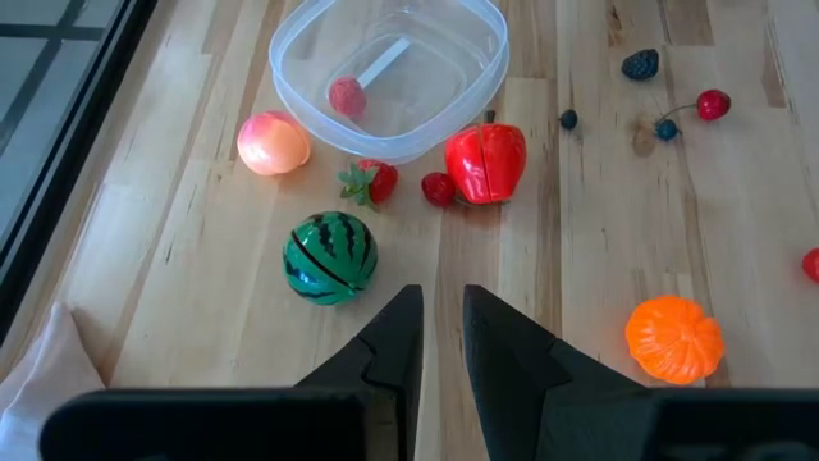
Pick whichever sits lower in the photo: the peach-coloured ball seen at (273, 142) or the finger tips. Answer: the finger tips
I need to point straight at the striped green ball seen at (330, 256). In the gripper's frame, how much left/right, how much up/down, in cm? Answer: 6.0 centimetres left and 4.3 centimetres down
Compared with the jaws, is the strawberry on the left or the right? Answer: left
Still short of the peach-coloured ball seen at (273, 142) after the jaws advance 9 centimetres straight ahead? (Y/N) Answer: Y
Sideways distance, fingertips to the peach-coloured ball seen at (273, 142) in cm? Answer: 11.5 centimetres left
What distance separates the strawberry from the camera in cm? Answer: about 30.4 centimetres
